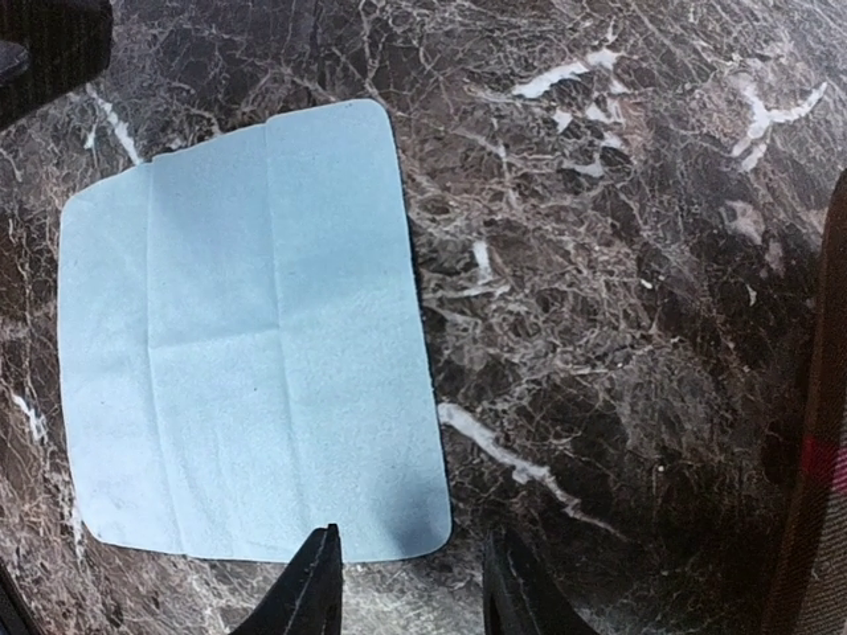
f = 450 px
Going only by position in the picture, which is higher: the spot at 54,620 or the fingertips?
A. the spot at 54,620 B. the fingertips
B. the fingertips
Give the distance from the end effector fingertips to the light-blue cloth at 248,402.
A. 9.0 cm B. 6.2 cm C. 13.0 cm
B. 6.2 cm
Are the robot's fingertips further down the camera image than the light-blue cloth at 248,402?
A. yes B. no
A. yes
